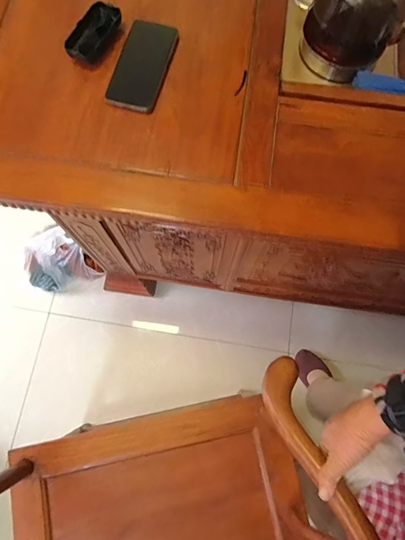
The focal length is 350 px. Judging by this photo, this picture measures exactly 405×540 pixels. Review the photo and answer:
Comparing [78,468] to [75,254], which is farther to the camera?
[75,254]

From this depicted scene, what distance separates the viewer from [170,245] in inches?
29.92

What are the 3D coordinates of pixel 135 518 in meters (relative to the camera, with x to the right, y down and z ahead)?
(-0.130, 0.483, 0.687)

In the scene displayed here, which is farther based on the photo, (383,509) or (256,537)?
(256,537)

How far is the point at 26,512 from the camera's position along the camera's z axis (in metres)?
0.667

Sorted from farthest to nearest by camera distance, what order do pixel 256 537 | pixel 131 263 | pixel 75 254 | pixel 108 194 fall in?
pixel 75 254, pixel 131 263, pixel 256 537, pixel 108 194

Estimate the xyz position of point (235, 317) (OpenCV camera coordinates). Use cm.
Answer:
(10.9, 15.7, 117.0)

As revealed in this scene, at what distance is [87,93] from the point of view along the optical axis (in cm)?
56.8

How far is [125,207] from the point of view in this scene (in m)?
0.518

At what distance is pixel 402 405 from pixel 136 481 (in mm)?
536

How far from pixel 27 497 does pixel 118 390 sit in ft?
1.488

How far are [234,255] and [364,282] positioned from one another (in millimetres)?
322

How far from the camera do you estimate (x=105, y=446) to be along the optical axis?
696mm

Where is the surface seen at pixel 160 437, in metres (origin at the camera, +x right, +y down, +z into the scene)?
(-0.083, 0.332, 0.703)

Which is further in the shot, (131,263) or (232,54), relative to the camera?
(131,263)

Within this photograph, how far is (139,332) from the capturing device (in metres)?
1.170

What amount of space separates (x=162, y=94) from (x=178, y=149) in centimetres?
10.1

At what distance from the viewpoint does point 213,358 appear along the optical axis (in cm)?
115.8

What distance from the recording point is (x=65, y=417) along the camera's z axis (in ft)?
3.386

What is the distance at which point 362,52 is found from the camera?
0.595 m

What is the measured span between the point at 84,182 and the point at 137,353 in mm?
754

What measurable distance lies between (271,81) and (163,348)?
2.799 feet

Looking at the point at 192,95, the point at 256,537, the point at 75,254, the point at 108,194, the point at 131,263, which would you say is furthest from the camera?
the point at 75,254
